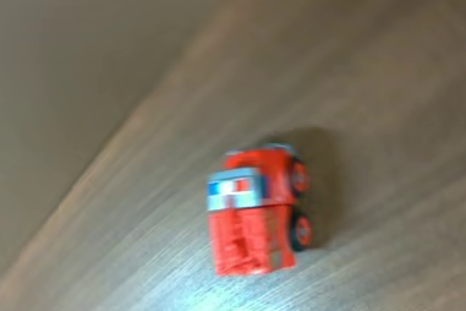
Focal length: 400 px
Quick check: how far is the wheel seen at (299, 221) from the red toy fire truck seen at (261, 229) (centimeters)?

around 5 cm

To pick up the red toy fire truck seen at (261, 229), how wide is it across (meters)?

around 0.07 m

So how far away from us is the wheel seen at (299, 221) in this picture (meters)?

around 0.31 m

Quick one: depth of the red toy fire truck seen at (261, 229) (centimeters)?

around 27 cm

